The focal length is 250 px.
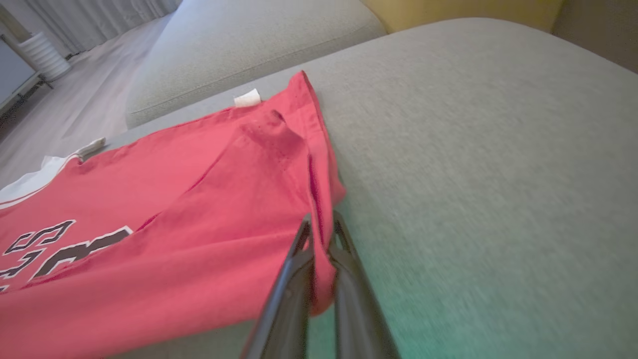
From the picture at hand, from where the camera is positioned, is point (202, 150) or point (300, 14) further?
point (300, 14)

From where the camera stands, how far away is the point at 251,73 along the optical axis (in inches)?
17.38

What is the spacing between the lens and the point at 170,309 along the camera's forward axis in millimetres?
126

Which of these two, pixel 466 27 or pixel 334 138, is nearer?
pixel 334 138

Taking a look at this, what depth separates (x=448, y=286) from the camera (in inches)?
4.79

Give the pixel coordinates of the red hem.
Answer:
(319, 220)

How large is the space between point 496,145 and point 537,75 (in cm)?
10.5

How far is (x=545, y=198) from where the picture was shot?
0.446ft

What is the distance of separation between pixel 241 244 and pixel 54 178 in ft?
0.962

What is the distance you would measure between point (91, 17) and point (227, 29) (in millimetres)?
3616

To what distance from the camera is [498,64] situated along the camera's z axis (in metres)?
0.221

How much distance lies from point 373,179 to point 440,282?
74 mm

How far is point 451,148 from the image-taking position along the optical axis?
0.168 m

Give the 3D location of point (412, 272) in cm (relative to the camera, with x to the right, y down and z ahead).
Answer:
(4.9, 3.8, 12.8)

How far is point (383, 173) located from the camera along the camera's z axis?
0.167 metres

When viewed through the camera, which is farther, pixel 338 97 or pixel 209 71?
pixel 209 71

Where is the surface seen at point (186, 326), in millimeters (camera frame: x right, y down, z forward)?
(-67, 65, 122)

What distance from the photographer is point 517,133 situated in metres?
0.166
